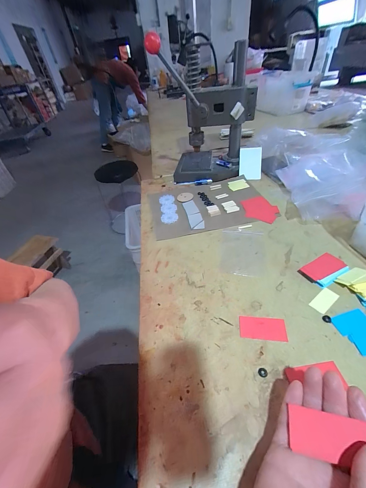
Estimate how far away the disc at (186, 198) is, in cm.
55.3
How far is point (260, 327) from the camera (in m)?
0.28
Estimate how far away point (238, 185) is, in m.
0.58
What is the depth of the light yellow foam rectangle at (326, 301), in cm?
30.7
